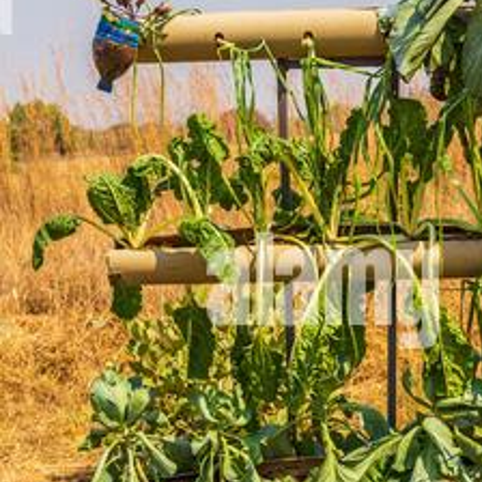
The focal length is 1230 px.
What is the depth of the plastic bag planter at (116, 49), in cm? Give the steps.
Endpoints: (120, 16), (108, 93)
Physical span ≈ 15.9 cm
Apparent span = √((120 - 108)² + (93 - 16)²) = 78 px
Distance = focal length × physical span / apparent span = 1230 × 15.9 / 78 = 250.7 cm
